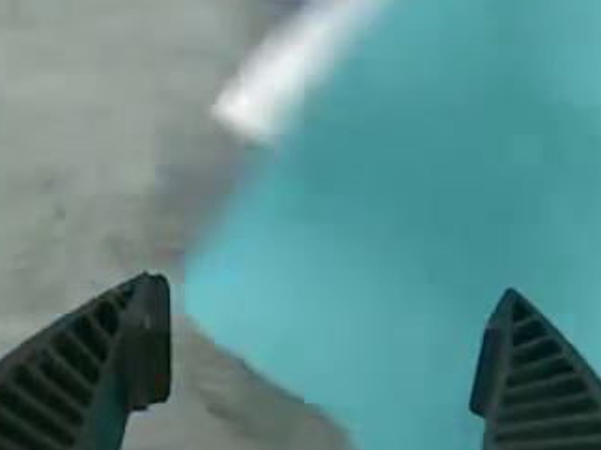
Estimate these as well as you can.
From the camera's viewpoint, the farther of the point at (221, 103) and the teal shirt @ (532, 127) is the point at (221, 103).
